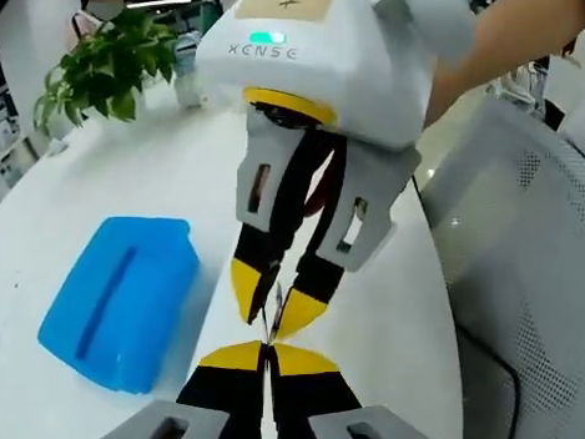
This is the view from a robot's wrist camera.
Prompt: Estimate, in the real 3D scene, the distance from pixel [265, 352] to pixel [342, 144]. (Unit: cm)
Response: Approximately 9.6 cm.

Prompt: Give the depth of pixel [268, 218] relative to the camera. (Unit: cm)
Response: That's 13.7 cm.

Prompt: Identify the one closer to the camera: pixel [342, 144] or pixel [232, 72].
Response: It looks like pixel [232, 72] is nearer.

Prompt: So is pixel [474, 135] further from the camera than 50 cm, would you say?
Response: no

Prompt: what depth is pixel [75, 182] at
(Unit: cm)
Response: 44.2 cm from the camera.

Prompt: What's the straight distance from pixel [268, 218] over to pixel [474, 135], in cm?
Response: It comes to 25.4 cm.

